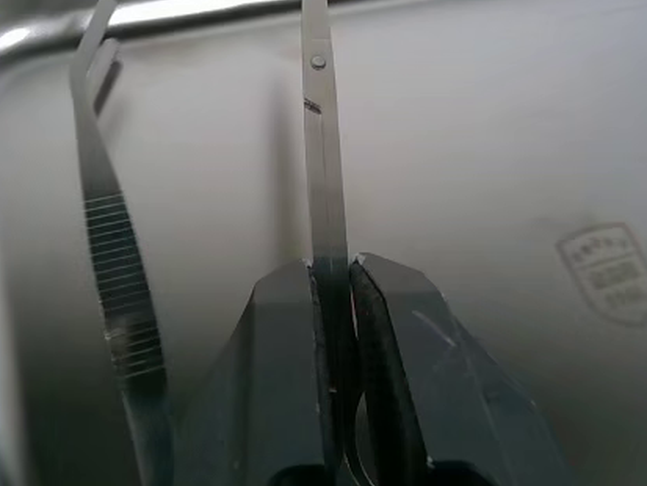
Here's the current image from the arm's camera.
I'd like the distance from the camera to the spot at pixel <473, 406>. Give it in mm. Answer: The depth is 65 millimeters.
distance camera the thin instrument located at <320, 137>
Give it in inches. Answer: Around 4.1 inches.
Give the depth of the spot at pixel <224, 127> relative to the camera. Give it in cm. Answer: Close to 13.4 centimeters.
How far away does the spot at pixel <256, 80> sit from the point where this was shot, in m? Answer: Depth: 0.142 meters.
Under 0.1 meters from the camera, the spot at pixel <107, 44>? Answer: No
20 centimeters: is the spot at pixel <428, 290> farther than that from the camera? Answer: No
